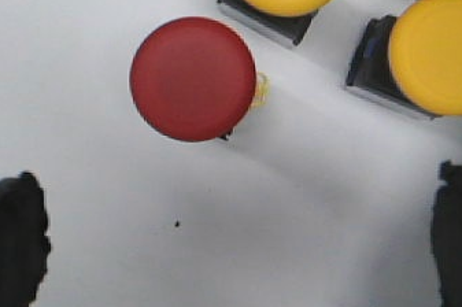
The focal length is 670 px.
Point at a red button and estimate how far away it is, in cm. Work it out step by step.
Pixel: (192, 71)
Endpoints: (130, 79), (255, 79)
Span in pixels = 255 - 130 = 125 px
Real span: about 3.8 cm
Distance = focal length * real span / span in pixels = 670 * 3.8 / 125 = 20.4 cm
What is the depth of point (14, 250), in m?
0.105
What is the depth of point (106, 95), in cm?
27.5
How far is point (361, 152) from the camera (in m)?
0.274
